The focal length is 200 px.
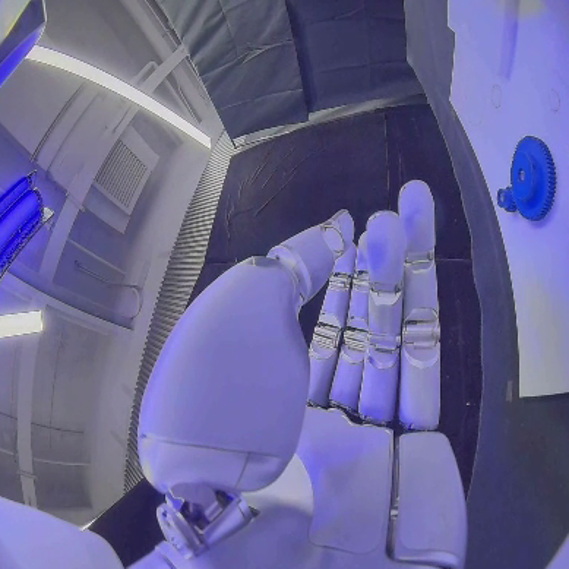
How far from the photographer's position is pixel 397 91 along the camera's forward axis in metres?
0.87

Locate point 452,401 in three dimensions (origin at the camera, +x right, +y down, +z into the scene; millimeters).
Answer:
(558, 308, 470)

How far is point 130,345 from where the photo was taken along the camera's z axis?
1.25 metres

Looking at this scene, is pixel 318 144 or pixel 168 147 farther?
pixel 168 147

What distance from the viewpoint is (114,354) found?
1176mm

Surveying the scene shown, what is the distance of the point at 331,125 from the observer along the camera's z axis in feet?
3.40

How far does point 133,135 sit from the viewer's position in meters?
1.36

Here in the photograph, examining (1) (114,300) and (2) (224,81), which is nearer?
(2) (224,81)

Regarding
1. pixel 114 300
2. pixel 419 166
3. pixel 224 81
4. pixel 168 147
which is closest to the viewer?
pixel 419 166

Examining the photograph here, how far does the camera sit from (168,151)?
5.529 feet

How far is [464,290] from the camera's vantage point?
0.55 metres

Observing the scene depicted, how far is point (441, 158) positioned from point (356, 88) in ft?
1.99

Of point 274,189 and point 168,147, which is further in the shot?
point 168,147

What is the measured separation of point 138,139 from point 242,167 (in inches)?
47.14

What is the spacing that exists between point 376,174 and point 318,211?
31.2 cm

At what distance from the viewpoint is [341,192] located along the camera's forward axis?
861 millimetres

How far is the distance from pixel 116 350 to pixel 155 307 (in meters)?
0.45

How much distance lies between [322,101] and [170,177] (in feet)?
4.81

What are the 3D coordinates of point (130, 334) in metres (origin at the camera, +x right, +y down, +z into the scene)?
(-1.213, 0.304, 1.277)

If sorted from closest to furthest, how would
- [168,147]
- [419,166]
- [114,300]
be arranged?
[419,166], [114,300], [168,147]

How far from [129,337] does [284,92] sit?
1.76m

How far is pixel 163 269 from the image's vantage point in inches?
56.38

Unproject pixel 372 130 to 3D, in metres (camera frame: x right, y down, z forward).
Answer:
(0.470, -0.672, 0.897)
